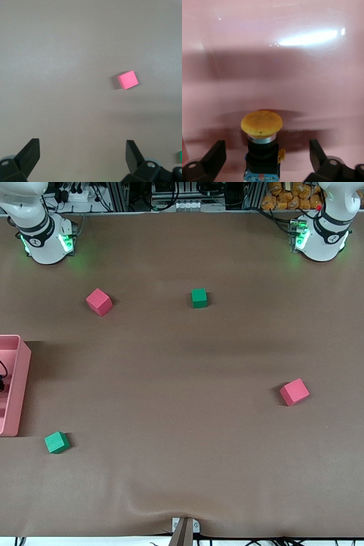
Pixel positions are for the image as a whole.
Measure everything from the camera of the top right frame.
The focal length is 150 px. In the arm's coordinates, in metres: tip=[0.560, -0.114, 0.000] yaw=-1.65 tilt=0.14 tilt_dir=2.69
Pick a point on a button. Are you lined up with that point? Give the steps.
Button: at (261, 123)
Where the gripper would land: (268, 145)
Gap right in the picture ~ -0.004 m
Gap up in the picture ~ 0.034 m
Picture right, in the arm's axes = (cos(yaw), sin(yaw)) = (cos(-1.65), sin(-1.65)) = (-0.079, -0.997)
Picture up, in the arm's axes = (-sin(yaw), cos(yaw)) = (0.997, -0.079)
Move = gap right * picture right + gap up * picture up = -0.004 * (-0.079, -0.997) + 0.034 * (0.997, -0.079) = (0.034, 0.001) m
Goal = tip + move = (0.560, -0.114) + (0.034, 0.001) = (0.594, -0.113) m
Length of the move = sqrt(0.034**2 + 0.001**2) = 0.034 m
Lined up (within 0.02 m)? 0.034 >= 0.02, so no
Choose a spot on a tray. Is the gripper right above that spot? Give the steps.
Tray: at (276, 68)
Where the gripper would land: (268, 145)
Gap right in the picture ~ 0.010 m
Gap up in the picture ~ 0.085 m
Picture right, in the arm's axes = (cos(yaw), sin(yaw)) = (cos(-1.65), sin(-1.65)) = (-0.079, -0.997)
Picture up, in the arm's axes = (-sin(yaw), cos(yaw)) = (0.997, -0.079)
Move = gap right * picture right + gap up * picture up = 0.010 * (-0.079, -0.997) + 0.085 * (0.997, -0.079) = (0.084, -0.017) m
Goal = tip + move = (0.560, -0.114) + (0.084, -0.017) = (0.644, -0.131) m
Length of the move = sqrt(0.084**2 + (-0.017)**2) = 0.086 m
Lined up (within 0.02 m)? 0.086 >= 0.02, so no
